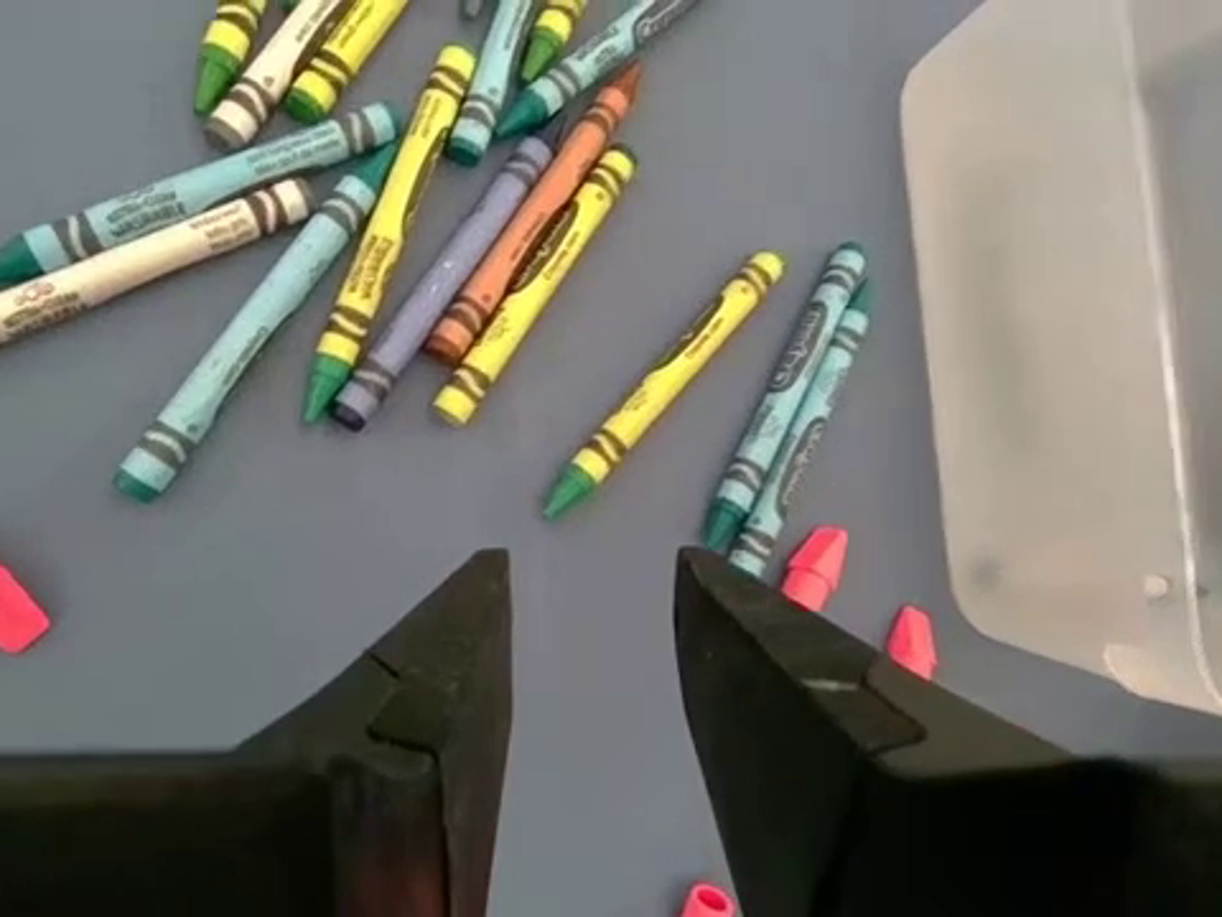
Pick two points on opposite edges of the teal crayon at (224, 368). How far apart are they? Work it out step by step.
True size ≈ 9.2 cm
Endpoints: (130, 494), (393, 144)
Size in pixels = √((393 - 130)² + (494 - 144)²) = 438 px
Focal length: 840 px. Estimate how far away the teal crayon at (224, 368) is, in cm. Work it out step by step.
Depth = focal length × true size / size in pixels = 840 × 9.2 / 438 = 17.6 cm
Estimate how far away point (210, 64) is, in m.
0.171
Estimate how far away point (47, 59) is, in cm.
16.5
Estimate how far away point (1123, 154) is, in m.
0.174
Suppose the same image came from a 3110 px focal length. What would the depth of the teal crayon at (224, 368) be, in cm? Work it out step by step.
Depth = focal length × true size / size in pixels = 3110 × 9.2 / 438 = 65.3 cm
